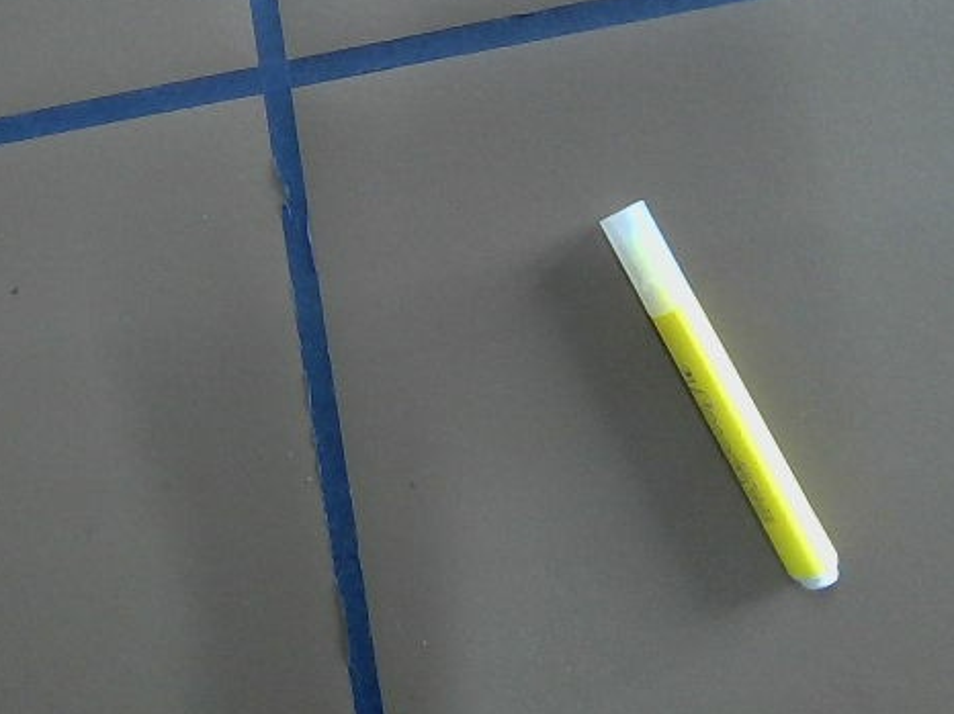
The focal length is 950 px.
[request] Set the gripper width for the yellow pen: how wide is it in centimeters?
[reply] approx. 1.5 cm
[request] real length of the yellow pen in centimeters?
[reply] approx. 13.3 cm
